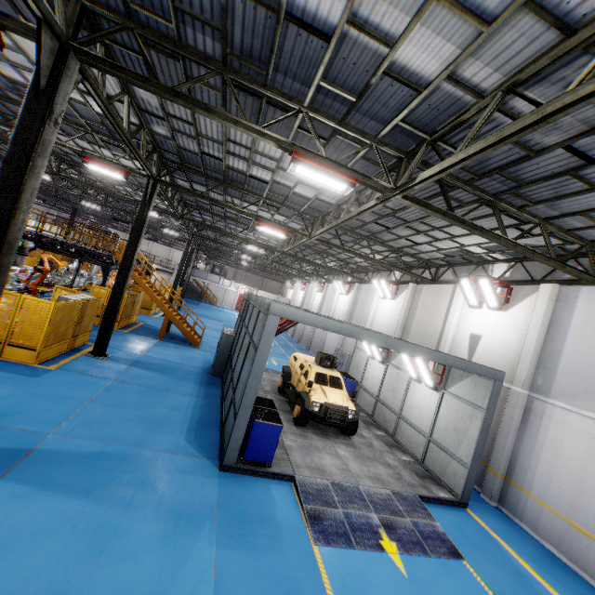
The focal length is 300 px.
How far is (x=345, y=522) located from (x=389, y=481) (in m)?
2.92

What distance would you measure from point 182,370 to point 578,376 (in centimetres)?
1517

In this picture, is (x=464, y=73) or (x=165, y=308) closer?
(x=464, y=73)

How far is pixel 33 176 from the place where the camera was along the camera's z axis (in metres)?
5.67

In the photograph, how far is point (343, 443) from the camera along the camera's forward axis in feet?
36.3

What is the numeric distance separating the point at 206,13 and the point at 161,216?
16568 millimetres

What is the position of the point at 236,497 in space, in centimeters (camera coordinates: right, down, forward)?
(-140, 460, 684)

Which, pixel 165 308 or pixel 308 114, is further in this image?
pixel 165 308

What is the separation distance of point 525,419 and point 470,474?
283cm

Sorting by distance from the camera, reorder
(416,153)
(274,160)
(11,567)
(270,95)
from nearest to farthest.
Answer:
(11,567), (270,95), (416,153), (274,160)

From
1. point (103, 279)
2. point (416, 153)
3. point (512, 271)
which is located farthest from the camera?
point (103, 279)

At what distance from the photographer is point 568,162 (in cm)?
626

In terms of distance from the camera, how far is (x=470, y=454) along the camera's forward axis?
31.6ft

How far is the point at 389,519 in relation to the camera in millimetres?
7602

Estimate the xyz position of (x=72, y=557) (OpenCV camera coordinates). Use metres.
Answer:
(-3.40, 3.93, 4.50)

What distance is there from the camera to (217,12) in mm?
5277

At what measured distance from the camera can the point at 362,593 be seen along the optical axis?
17.6 ft

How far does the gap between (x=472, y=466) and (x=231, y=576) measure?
8.13 metres

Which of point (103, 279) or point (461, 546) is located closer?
point (461, 546)

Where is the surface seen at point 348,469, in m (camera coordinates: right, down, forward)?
(1.58, 5.36, 9.30)

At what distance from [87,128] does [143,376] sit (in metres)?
10.6

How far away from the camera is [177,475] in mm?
6969

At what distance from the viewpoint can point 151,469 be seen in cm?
692
